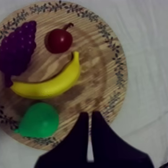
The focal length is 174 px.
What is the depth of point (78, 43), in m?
0.375
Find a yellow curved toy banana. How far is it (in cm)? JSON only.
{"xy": [49, 85], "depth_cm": 32.5}
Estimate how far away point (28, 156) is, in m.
0.350
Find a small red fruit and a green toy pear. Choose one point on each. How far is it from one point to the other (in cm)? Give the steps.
Small red fruit: pixel (59, 41), depth ≈ 32.1 cm
Green toy pear: pixel (40, 121), depth ≈ 29.6 cm
Offset across the image ≈ 15.0 cm
Depth offset = 32.1 − 29.6 = 2.5 cm
Total distance = √(offset across the image² + depth offset²) = √(15.0² + 2.5²) = 15.2 cm
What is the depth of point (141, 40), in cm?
42.2
